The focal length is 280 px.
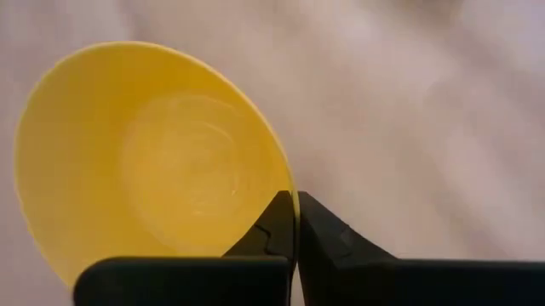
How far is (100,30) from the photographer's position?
242mm

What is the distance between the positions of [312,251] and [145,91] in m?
0.11

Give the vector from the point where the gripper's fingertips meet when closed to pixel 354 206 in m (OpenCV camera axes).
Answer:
(0.050, 0.019, 0.087)

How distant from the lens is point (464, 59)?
0.881ft

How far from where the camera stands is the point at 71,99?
12.1 cm

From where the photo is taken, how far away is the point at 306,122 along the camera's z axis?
0.723 ft

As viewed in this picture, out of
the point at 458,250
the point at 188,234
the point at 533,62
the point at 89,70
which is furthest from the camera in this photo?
the point at 533,62

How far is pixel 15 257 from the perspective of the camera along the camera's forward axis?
164 mm

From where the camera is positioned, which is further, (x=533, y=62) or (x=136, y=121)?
(x=533, y=62)

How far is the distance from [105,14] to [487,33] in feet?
1.25

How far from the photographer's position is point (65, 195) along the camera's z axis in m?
0.13

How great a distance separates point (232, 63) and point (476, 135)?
0.713 feet

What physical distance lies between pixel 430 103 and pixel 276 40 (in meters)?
0.15

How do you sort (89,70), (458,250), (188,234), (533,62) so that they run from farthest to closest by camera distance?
(533,62) → (458,250) → (188,234) → (89,70)

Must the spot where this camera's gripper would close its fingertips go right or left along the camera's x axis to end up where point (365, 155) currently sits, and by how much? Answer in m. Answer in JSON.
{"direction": "right", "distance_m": 0.064}

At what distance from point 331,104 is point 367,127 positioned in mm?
35

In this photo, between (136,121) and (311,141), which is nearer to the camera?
(136,121)

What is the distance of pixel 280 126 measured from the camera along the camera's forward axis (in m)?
0.22

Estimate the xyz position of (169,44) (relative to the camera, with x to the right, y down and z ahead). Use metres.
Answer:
(-0.089, -0.096, 0.241)

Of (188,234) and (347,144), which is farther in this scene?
(347,144)

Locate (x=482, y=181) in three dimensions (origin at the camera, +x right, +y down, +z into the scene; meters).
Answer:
(0.167, 0.022, 0.214)

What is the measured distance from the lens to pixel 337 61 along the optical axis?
250mm

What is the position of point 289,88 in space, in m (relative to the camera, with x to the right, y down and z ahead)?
(0.017, -0.055, 0.233)

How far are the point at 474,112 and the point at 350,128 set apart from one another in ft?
0.39

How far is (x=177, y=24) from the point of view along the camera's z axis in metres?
0.25

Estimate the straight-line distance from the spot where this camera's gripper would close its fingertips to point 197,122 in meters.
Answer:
0.06

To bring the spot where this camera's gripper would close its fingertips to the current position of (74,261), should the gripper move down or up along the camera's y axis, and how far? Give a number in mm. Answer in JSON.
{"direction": "down", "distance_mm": 29}
